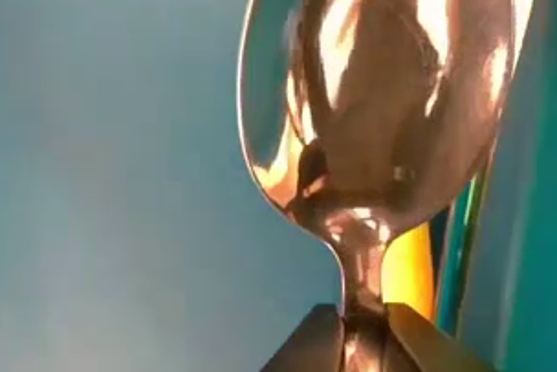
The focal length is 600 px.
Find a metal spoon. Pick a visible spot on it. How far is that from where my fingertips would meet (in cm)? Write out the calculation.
Where the fingertips would meet: pixel (362, 327), depth ≈ 11.0 cm
Metal spoon: pixel (378, 37), depth ≈ 9.1 cm
Ahead = object depth - fingertip depth = 9.1 - 11.0 = -1.9 cm
Right of the fingertips ≈ 0.1 cm
Down from the fingertips ≈ -4.8 cm
Straight-line distance = √(ahead² + right² + down²) = √((-1.9)² + 0.1² + (-4.8)²) = 5.2 cm
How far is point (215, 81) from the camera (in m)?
0.13
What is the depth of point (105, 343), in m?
0.14
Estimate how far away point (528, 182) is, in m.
0.13
